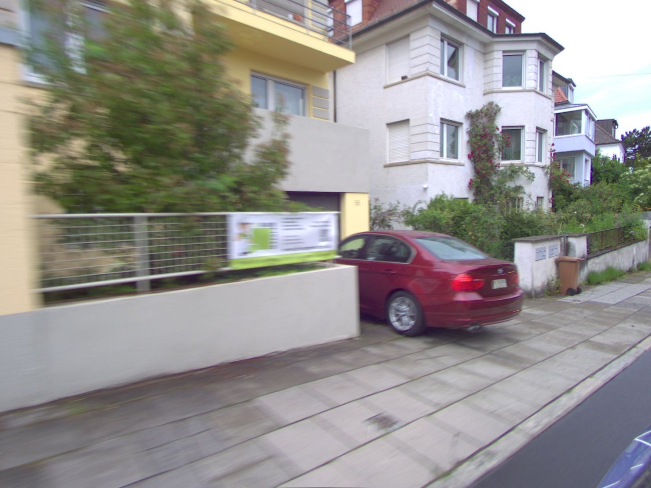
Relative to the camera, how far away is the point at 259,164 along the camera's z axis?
205 inches

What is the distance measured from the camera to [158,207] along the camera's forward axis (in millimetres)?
3862

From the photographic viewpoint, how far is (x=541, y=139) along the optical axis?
733 inches

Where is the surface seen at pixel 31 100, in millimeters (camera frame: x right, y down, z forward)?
(-2315, -1087, 3150)

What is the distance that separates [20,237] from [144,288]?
1.21m

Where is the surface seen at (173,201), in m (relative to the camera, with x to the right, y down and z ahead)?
(-1.47, -0.40, 3.89)

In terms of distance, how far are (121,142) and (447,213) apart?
30.5 ft

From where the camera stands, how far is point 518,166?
1674 centimetres

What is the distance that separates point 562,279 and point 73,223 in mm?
10393

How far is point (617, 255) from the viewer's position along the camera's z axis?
1407cm

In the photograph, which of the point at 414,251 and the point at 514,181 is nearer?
the point at 414,251

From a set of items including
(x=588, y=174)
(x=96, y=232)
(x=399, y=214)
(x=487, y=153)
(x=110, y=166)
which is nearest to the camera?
(x=96, y=232)

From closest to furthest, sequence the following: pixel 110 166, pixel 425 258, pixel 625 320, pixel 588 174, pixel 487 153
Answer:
pixel 110 166 < pixel 425 258 < pixel 625 320 < pixel 487 153 < pixel 588 174

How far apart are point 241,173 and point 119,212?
5.08 ft

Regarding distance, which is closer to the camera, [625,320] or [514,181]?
[625,320]

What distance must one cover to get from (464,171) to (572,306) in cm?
917

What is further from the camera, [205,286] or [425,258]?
[425,258]

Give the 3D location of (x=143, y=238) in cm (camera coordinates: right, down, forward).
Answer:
(-170, -5, 375)

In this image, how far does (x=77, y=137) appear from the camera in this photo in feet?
12.2

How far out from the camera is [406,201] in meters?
15.7

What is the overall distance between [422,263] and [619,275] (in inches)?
447

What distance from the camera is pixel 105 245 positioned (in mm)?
3781

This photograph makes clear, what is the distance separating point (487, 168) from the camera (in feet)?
55.2
